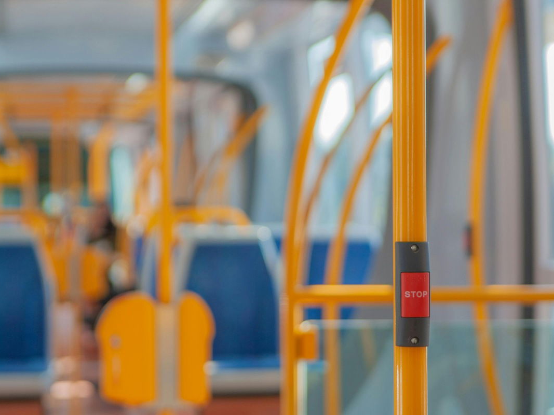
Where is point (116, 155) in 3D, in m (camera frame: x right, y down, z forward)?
(-3.43, -1.10, 33.77)

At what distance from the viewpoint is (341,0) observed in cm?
869

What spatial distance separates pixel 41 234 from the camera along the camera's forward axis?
1045 centimetres

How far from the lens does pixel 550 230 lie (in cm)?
574

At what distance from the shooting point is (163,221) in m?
3.91

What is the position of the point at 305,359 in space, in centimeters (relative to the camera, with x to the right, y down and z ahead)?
(6, 32, 332)

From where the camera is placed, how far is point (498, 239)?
5.45 meters

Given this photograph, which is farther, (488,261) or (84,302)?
(84,302)

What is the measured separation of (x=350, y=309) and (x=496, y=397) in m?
4.76

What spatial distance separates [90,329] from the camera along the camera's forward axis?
13966 mm

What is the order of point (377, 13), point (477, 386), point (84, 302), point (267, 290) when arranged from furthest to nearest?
point (84, 302)
point (267, 290)
point (377, 13)
point (477, 386)

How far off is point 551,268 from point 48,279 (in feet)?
7.21

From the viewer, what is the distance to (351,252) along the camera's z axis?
812 cm

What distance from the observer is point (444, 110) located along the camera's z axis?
569 centimetres

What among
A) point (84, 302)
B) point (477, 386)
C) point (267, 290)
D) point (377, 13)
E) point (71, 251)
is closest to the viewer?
point (477, 386)

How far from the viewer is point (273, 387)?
6236 mm

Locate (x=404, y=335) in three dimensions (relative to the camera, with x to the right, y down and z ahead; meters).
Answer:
(0.15, 0.15, 1.86)

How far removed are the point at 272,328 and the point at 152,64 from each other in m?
5.79

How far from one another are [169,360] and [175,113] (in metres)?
13.9

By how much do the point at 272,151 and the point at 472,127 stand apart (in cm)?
695

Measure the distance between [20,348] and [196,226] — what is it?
5.69ft

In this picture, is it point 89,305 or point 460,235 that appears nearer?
point 460,235

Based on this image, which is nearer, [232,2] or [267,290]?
[267,290]
